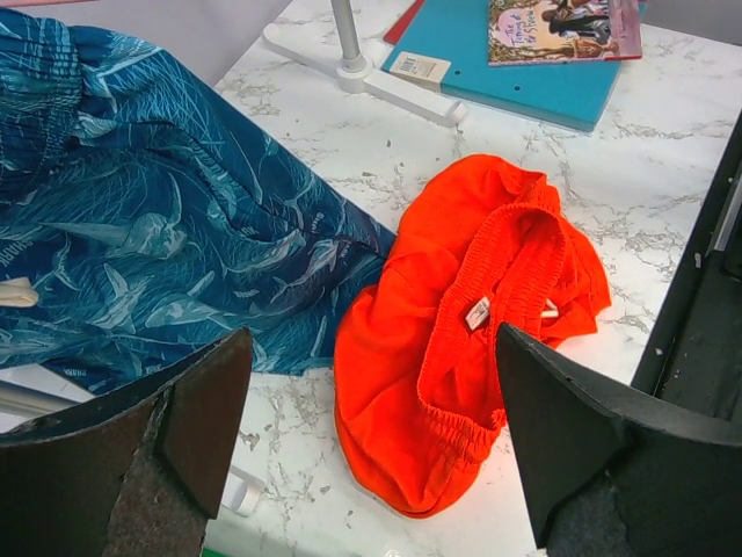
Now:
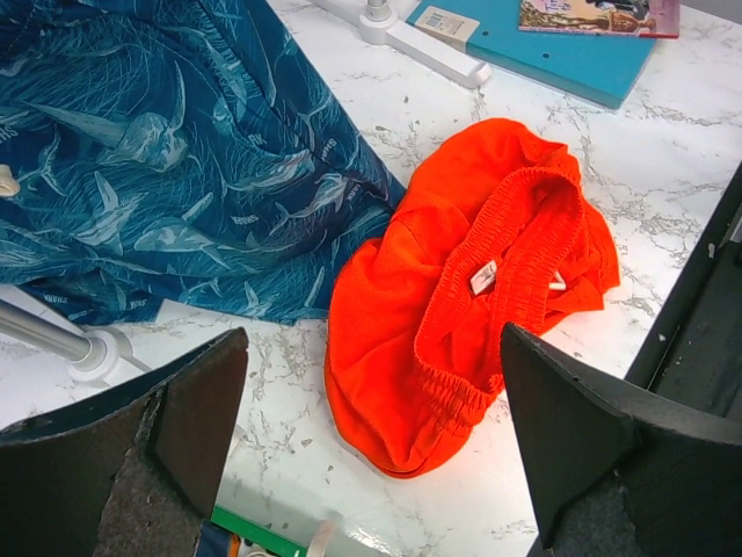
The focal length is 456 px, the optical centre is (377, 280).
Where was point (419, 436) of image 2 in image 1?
[431, 476]
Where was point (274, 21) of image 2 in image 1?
[254, 130]
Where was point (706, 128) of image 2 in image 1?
[679, 141]
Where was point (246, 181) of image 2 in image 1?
[243, 264]
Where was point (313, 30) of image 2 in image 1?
[294, 85]
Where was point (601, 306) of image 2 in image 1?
[594, 329]
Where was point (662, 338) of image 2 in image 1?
[659, 352]
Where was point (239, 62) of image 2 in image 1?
[226, 173]
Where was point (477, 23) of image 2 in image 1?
[448, 64]
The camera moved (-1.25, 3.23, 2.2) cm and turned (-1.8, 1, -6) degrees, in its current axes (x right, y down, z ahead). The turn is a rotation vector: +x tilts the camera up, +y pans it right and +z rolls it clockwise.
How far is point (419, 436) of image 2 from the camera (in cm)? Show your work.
In image 1: (431, 476)
Lens distortion: small
With the camera's turn undone = (431, 476) rotated by (1.8, -1, 6) degrees = (403, 463)
Disparity in y = 463 - 436 = 27 px
Pixels from centre = 463 - 280 = 183 px
Depth = (focal length × move down - pixels from centre × move ahead) / disparity = (456 × 3.23 - 183 × 2.2) / 27 = (1472.88 - 402.6) / 27 = 1070.28 / 27 = 39.6 cm
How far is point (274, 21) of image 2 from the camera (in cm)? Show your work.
In image 1: (254, 130)
Lens distortion: small
With the camera's turn undone = (254, 130) rotated by (1.8, -1, 6) degrees = (261, 101)
Disparity in y = 101 - 21 = 80 px
Pixels from centre = 101 - 280 = -179 px
Depth = (focal length × move down - pixels from centre × move ahead) / disparity = (456 × 3.23 - (-179) × 2.2) / 80 = (1472.88 - (-393.8)) / 80 = 1866.68 / 80 = 23.3 cm
